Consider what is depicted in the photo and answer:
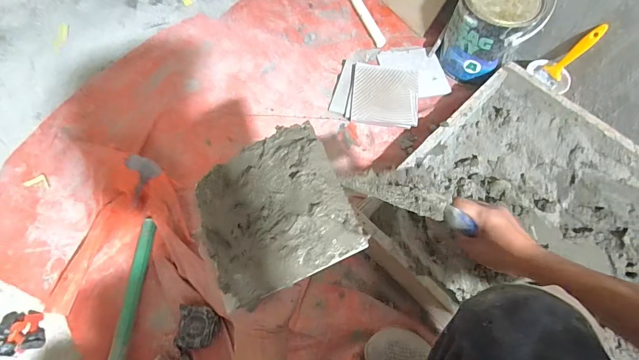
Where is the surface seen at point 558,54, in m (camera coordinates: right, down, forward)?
(0.524, -0.274, 0.768)

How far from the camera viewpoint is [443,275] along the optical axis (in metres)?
0.637

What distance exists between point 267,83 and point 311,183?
0.583m

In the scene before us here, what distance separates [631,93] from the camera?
27.30 inches

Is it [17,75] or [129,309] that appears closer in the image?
[129,309]

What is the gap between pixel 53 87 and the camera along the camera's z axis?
84.8 cm

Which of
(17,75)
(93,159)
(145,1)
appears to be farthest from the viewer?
(145,1)

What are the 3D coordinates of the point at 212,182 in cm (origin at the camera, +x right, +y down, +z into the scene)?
(-11.2, 0.3, 36.9)

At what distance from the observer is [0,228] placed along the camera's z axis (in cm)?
71.2

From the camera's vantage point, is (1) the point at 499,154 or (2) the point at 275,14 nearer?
(1) the point at 499,154

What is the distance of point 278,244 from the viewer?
12.50 inches

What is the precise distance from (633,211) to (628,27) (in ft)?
1.117

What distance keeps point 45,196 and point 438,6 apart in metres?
0.980

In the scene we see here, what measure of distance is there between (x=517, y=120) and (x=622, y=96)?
190 mm

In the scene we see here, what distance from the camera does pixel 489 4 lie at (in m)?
0.706

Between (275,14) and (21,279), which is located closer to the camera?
(21,279)

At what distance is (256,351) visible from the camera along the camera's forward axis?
1.125ft

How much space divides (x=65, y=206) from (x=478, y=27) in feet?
2.988

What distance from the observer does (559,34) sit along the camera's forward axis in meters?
0.749

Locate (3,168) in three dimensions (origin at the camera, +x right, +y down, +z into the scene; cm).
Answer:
(-68.0, -2.5, 75.5)

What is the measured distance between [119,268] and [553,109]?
3.087ft

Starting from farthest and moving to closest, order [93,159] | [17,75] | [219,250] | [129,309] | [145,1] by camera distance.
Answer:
[145,1] → [17,75] → [93,159] → [129,309] → [219,250]

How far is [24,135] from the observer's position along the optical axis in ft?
2.596
